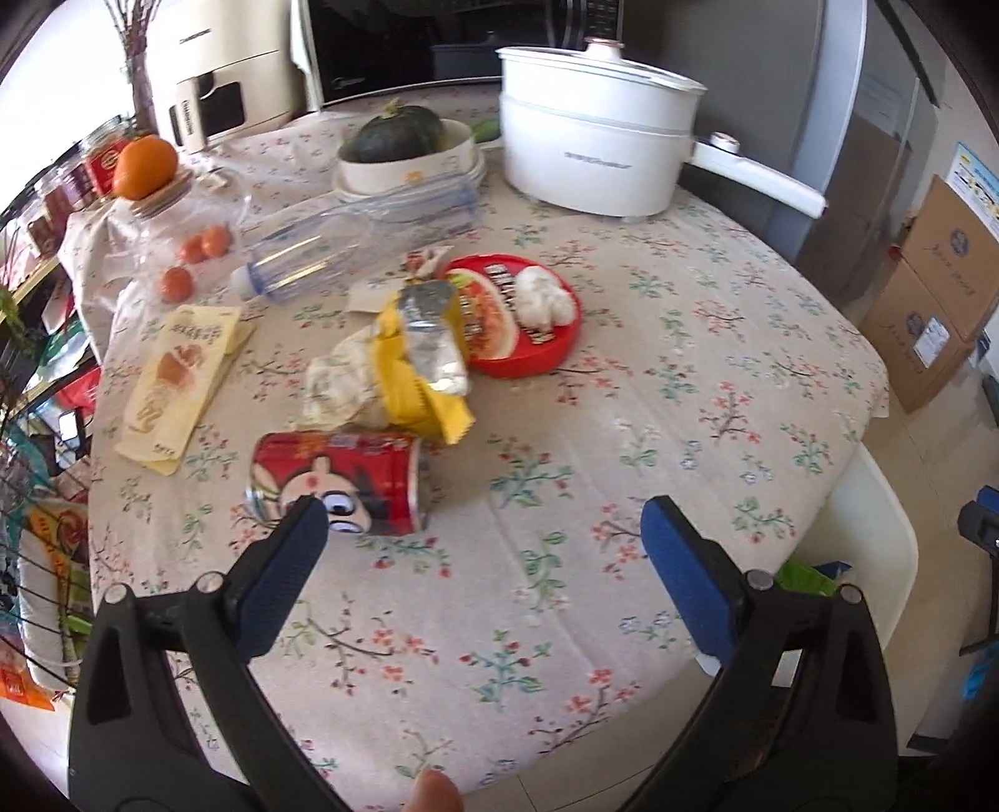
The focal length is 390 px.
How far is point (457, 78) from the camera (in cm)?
39.4
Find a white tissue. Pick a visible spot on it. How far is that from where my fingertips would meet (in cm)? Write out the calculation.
Where the fingertips would meet: at (482, 493), depth ≈ 13.1 cm
White tissue: at (537, 313), depth ≈ 24.0 cm
Forward = object depth - fingertip depth = 24.0 - 13.1 = 10.9 cm
Right of the fingertips ≈ 3.5 cm
Down from the fingertips ≈ -8.6 cm
Straight-line distance = sqrt(forward^2 + right^2 + down^2) = sqrt(10.9^2 + 3.5^2 + (-8.6)^2) = 14.3 cm
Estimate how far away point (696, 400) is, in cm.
23.9
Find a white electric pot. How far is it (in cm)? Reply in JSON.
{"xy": [594, 157], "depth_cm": 30.9}
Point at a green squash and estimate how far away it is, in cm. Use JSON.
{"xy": [400, 144], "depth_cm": 31.7}
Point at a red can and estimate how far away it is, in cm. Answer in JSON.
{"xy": [350, 481], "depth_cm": 15.9}
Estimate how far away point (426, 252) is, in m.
0.304
